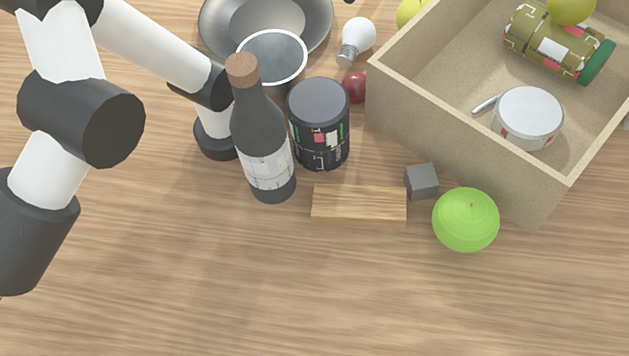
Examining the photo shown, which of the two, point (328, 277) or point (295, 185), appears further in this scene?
point (295, 185)

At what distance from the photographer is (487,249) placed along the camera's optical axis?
0.626m

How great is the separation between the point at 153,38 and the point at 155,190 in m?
0.265

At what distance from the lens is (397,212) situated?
0.629 metres

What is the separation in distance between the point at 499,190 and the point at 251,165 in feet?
0.943

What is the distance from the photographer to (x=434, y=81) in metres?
0.748

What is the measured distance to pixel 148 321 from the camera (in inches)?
23.99

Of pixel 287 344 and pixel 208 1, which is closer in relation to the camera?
pixel 287 344

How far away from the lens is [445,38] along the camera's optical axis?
0.757 m

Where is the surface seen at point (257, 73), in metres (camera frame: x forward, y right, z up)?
(0.489, -0.053, 0.097)

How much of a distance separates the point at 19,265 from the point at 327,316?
1.072ft

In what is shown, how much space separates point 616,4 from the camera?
0.765 meters

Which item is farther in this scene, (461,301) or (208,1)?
(208,1)

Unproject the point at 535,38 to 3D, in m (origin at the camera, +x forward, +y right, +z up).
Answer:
(0.704, 0.293, 0.185)

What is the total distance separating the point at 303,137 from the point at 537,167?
25.6 centimetres

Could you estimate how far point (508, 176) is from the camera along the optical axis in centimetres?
58.5

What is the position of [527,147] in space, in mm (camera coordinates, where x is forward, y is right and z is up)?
(670, 269, 39)

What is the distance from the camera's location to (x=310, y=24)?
809 mm

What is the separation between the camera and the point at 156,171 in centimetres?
70.7

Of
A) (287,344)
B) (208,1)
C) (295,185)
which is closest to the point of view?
(287,344)

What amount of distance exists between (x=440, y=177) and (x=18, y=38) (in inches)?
27.19

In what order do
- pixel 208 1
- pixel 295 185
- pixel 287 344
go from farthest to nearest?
pixel 208 1 > pixel 295 185 > pixel 287 344

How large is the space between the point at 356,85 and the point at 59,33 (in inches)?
16.30
